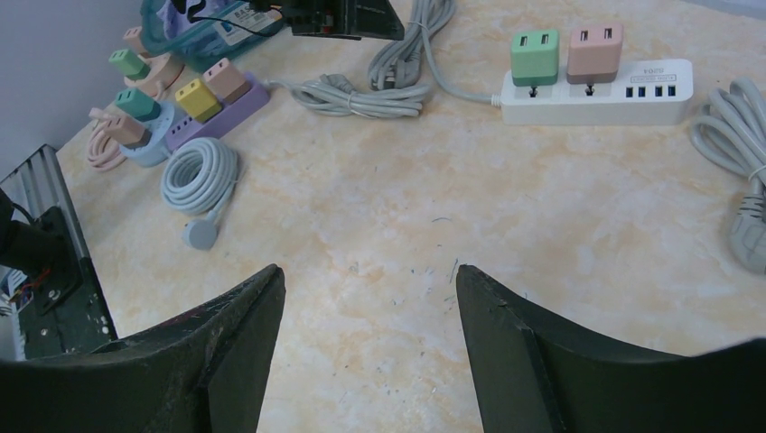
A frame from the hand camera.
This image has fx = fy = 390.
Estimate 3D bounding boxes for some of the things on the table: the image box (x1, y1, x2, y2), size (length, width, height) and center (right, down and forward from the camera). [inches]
1. white power strip: [500, 60, 694, 125]; [6.2, 2.0, 1.3]; [7.8, -4.5, 14.7] in

